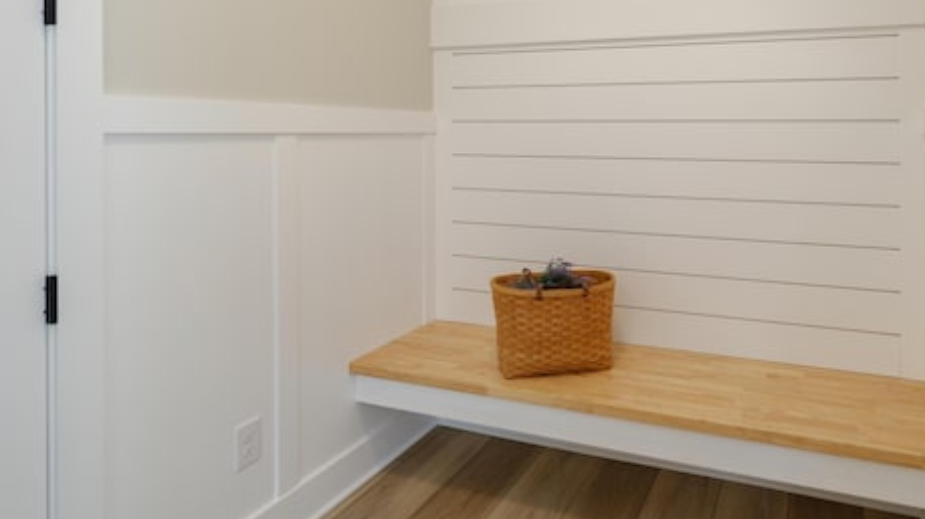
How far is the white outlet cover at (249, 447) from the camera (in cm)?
165.0
